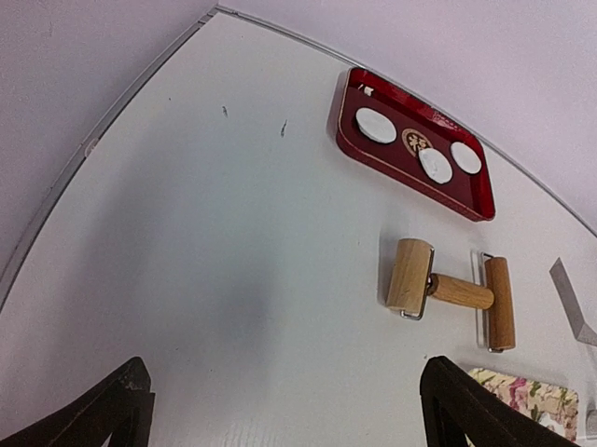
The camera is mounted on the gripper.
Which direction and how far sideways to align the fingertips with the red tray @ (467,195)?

right by 23.5 cm

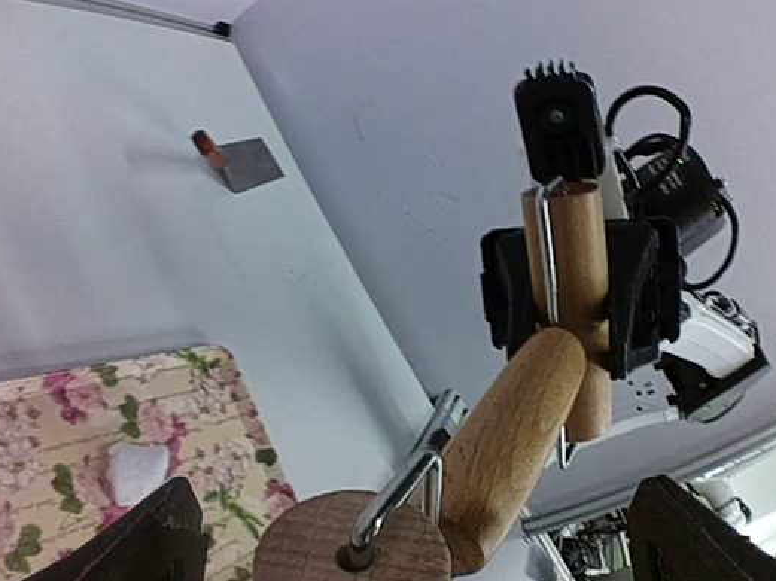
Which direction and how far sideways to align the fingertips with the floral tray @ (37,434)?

left by 26.9 cm

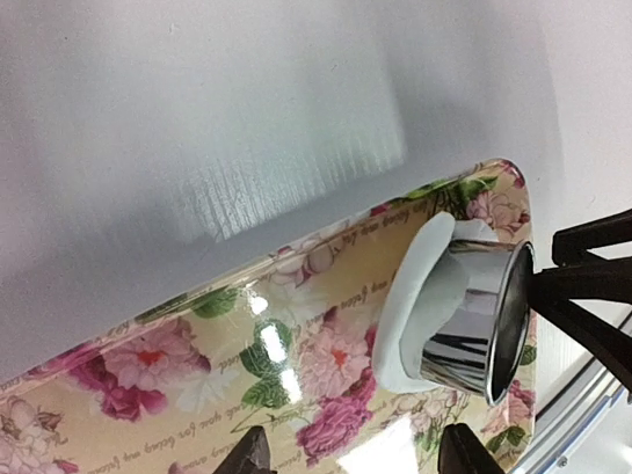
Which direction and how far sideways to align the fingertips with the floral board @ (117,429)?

left by 8.4 cm

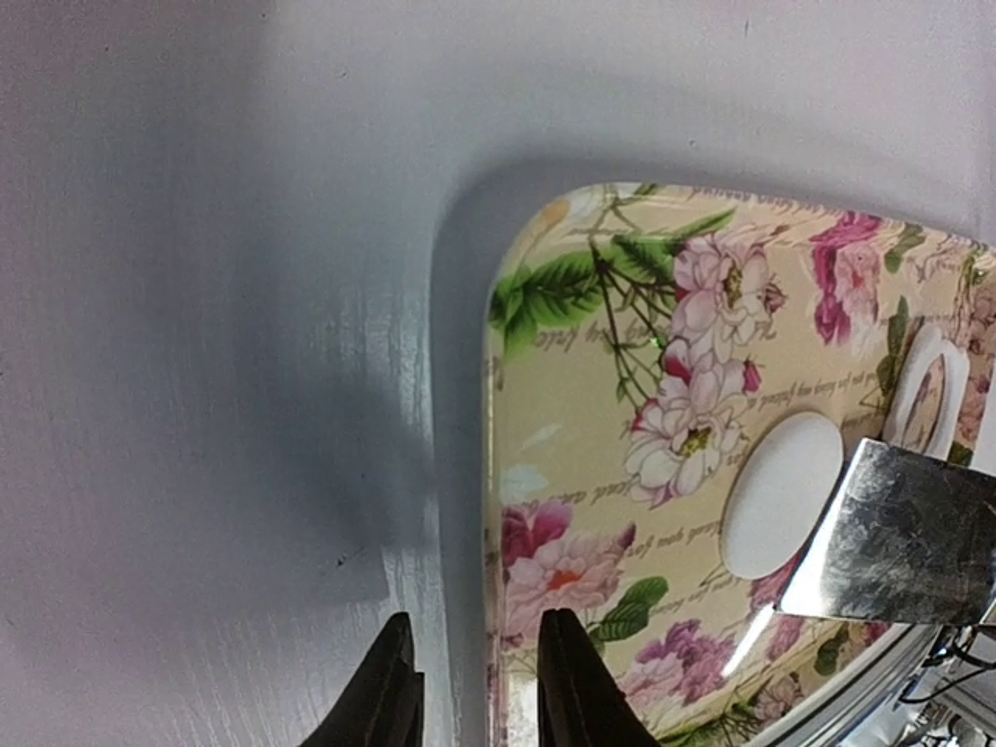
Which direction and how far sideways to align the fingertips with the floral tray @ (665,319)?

right by 3.8 cm

